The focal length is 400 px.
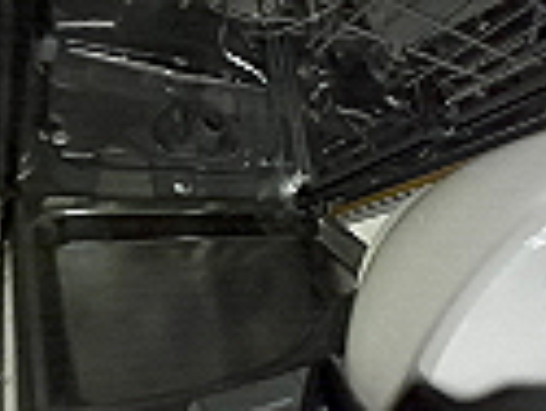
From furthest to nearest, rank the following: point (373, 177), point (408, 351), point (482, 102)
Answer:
point (373, 177) → point (482, 102) → point (408, 351)

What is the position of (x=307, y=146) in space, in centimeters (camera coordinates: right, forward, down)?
(7.7, 86.1, -12.9)

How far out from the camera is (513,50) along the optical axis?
1.583ft

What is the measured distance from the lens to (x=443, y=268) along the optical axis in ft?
0.437

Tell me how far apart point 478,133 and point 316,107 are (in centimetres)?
35.5

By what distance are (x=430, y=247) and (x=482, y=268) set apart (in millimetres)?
21

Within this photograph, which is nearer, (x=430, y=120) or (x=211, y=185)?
(x=430, y=120)

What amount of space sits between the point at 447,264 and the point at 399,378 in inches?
1.68

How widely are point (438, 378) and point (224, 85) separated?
2.648 ft

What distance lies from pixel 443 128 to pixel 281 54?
34.4 cm

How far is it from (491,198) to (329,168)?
67.0cm

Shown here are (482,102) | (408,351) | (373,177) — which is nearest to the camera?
(408,351)

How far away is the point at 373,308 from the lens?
0.140 m

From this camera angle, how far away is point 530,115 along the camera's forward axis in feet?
1.637

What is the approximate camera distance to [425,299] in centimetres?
13.0

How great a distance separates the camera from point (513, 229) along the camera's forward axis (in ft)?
0.417

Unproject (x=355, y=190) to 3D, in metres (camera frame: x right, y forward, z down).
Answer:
(0.161, 0.760, -0.030)

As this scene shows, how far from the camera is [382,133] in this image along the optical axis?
68.9cm

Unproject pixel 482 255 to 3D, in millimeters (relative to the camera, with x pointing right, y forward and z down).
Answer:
(69, 127, 16)

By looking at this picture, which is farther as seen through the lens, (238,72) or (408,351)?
(238,72)

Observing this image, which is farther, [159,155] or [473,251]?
[159,155]

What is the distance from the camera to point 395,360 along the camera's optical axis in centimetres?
11.9

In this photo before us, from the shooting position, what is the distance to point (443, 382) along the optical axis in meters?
0.137
